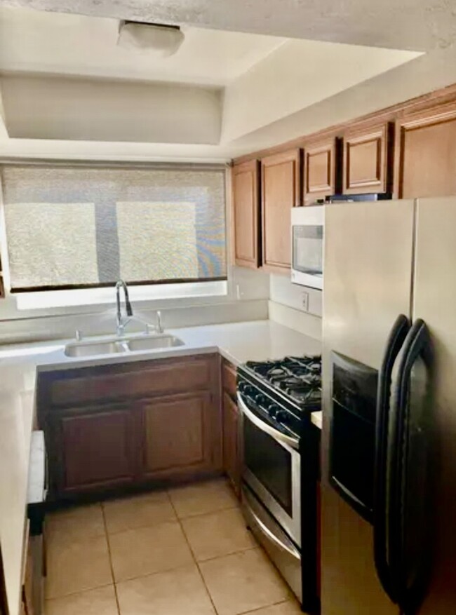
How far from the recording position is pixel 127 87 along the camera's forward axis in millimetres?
2758

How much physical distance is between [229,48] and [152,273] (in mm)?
1774

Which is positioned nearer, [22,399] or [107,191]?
[22,399]

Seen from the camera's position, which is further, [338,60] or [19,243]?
[19,243]

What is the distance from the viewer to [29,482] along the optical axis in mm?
1699

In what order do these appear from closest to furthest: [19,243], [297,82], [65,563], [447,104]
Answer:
[447,104] < [297,82] < [65,563] < [19,243]

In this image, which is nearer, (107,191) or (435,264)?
(435,264)

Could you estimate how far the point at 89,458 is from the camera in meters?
2.99

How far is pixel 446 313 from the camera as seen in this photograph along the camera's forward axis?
1147 mm

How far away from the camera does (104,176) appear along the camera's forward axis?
11.3ft

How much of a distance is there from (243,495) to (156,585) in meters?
0.64

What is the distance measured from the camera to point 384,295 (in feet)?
4.43

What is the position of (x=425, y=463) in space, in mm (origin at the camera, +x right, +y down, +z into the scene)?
(478, 377, 1232)

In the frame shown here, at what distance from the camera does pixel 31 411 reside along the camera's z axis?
2.20 m

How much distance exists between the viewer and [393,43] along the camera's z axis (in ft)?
4.29

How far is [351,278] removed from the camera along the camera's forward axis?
1.51 metres

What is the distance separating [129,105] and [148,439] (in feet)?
6.32

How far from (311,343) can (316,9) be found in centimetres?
233

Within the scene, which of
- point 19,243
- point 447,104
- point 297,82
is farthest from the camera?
point 19,243

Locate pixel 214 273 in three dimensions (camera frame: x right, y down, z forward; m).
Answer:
(-0.10, -0.26, 3.82)

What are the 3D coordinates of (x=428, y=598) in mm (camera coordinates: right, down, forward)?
(503, 731, 1280)

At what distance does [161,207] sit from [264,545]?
7.42 feet

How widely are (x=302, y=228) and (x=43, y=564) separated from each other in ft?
6.50
